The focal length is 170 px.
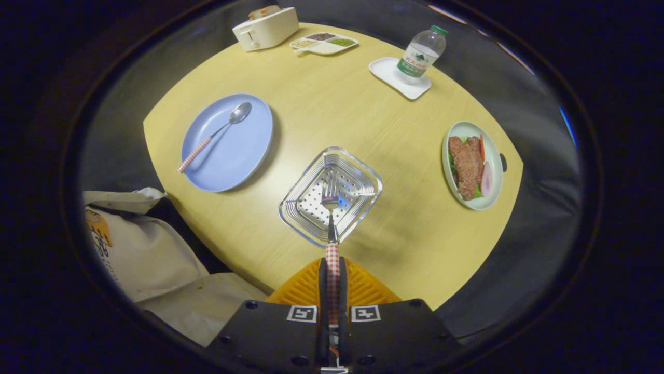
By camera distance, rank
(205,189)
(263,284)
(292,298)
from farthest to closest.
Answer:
(263,284) → (205,189) → (292,298)

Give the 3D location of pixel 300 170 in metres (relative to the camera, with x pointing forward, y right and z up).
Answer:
(0.286, -0.060, 0.047)

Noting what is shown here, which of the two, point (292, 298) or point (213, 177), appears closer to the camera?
point (292, 298)

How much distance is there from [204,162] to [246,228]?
183mm

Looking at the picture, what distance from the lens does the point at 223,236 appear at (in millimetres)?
278

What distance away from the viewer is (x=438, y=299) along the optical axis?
29.4 centimetres

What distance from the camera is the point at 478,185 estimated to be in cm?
25.9

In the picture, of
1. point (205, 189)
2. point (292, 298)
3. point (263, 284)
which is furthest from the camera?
point (263, 284)

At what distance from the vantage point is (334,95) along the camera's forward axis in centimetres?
28.4

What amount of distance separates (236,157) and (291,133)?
0.116m

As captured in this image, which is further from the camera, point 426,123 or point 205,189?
point 426,123

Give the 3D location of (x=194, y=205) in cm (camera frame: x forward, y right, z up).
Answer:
(27.5, -30.9, -3.0)

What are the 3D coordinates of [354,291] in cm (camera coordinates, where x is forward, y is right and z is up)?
(9.3, 1.2, -7.2)

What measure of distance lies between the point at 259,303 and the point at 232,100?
381 mm

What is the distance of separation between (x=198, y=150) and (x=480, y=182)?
0.575m

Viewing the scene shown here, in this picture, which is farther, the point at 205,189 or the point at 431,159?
the point at 431,159

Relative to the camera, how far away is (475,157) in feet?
0.839

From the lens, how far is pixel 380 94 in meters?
0.285

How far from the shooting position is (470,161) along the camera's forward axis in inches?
9.99

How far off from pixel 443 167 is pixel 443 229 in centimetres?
14.7

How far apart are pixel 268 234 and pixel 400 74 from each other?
18.36 inches

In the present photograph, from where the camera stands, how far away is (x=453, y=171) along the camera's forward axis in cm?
27.3

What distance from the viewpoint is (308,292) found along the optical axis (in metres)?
0.089
